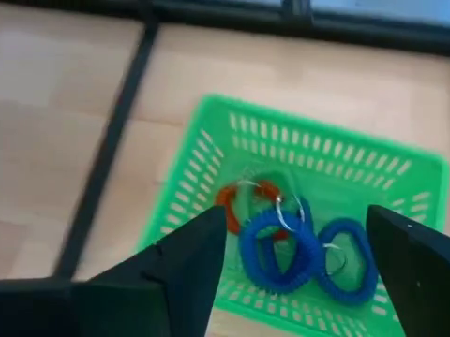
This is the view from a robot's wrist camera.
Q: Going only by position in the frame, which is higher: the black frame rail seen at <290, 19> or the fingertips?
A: the black frame rail seen at <290, 19>
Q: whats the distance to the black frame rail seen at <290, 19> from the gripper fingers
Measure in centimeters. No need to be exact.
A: about 20 cm
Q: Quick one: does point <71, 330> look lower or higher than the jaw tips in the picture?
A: lower
